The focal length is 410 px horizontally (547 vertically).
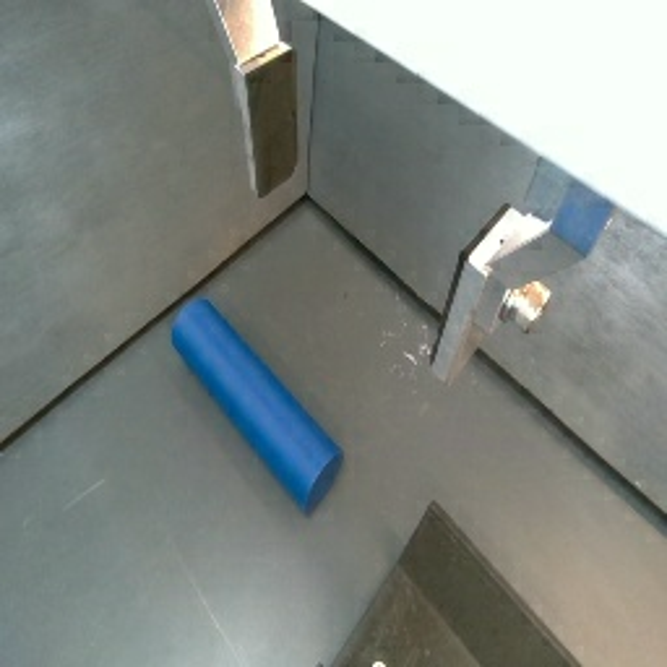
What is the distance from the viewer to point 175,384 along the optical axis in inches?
13.18

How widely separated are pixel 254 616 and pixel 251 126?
0.22 m

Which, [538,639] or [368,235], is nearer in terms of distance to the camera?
[538,639]

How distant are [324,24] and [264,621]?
16.45 inches

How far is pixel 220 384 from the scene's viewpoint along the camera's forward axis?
0.973 ft

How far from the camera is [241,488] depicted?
0.29m

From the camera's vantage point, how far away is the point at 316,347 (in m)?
0.35

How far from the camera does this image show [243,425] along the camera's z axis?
28.6 centimetres

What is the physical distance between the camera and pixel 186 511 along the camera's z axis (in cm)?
28.7

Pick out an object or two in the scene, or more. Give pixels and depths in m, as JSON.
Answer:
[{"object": "rod", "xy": [256, 399], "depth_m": 0.285}]

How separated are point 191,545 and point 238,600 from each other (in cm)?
4.4

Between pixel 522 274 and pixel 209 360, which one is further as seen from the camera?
pixel 209 360

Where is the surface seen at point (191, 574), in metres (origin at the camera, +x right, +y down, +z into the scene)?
(-0.089, 0.118, 0.268)

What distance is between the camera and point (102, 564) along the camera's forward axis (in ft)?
0.89

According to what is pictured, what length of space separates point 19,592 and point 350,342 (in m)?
0.27

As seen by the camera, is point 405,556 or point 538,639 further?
point 405,556

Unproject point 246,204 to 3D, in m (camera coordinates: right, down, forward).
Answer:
(-0.077, -0.096, 0.397)

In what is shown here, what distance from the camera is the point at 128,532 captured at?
28.0cm
